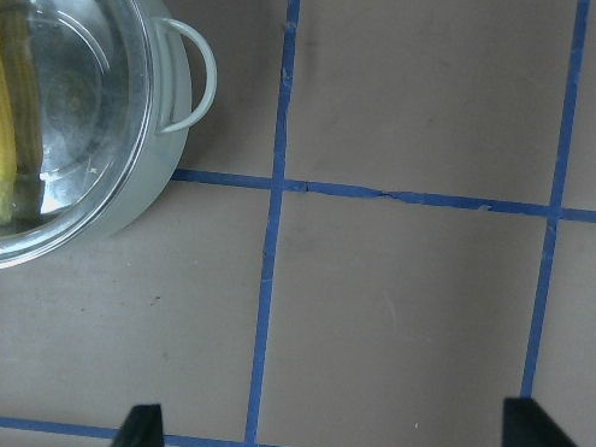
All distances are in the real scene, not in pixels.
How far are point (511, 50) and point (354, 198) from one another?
0.179 m

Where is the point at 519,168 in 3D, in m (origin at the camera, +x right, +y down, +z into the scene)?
(0.188, -0.047, 0.479)

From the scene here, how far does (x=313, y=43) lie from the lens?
46.5 centimetres

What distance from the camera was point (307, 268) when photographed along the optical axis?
1.604 ft

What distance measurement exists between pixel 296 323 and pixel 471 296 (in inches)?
6.06

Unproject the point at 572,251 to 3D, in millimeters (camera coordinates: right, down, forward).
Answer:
(237, 24, 488)

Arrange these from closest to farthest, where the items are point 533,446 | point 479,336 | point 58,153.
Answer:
point 533,446 < point 58,153 < point 479,336

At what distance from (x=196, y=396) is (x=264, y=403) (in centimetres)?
6.0

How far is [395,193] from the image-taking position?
481 mm

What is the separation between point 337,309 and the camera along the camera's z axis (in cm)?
49.4

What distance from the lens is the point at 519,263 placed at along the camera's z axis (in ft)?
1.604

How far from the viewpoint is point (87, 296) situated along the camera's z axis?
1.613 ft

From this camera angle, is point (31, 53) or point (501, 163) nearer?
point (31, 53)

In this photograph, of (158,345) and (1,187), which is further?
(158,345)

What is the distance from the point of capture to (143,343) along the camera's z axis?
0.497m

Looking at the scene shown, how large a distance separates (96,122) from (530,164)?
0.358 m

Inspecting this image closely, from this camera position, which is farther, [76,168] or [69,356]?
[69,356]

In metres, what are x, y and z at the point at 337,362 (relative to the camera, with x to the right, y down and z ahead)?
(0.035, 0.123, 0.499)

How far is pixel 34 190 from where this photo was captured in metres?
0.422

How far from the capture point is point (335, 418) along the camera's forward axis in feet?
1.659

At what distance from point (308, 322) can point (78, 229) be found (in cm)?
22.5

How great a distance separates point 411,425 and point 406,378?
0.044 meters

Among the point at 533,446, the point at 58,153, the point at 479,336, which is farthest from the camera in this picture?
the point at 479,336
